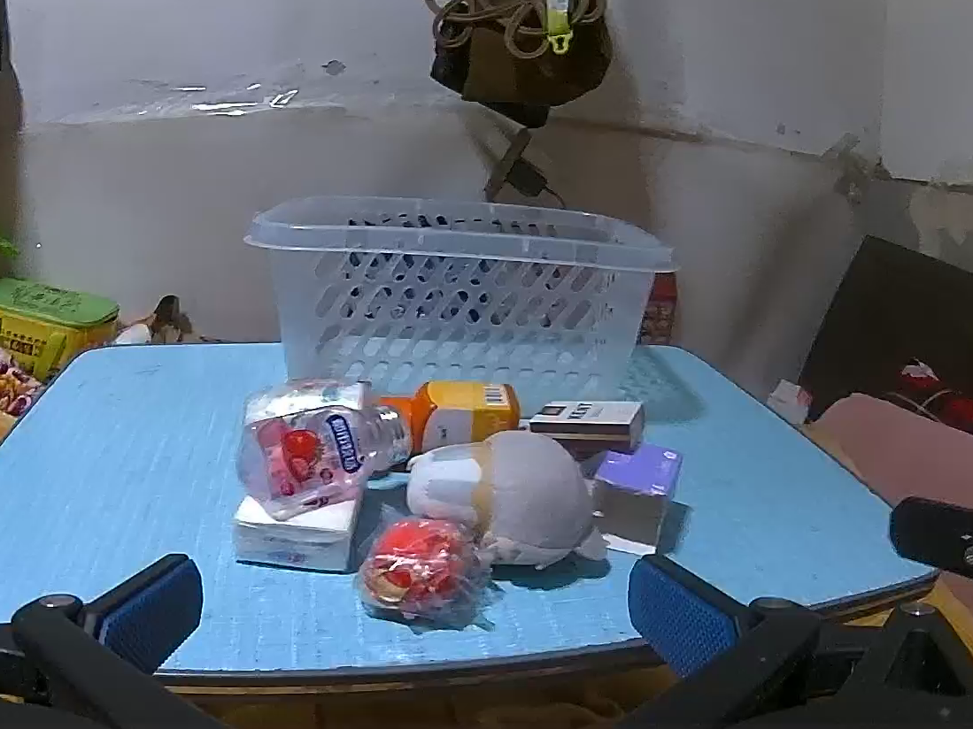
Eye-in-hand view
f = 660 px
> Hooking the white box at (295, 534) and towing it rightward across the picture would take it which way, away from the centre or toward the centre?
toward the centre
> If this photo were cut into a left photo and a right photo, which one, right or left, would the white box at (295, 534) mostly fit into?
left
